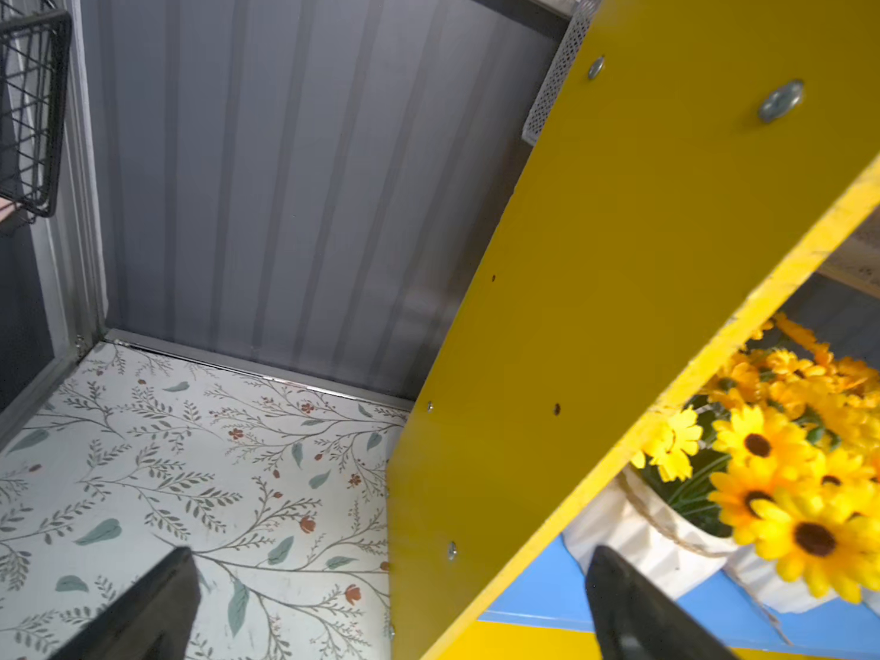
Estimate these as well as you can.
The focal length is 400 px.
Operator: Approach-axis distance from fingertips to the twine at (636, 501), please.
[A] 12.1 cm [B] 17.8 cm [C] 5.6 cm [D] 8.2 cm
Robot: A
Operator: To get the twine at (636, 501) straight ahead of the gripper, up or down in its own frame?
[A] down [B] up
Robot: A
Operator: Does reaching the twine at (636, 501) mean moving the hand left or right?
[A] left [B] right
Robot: B
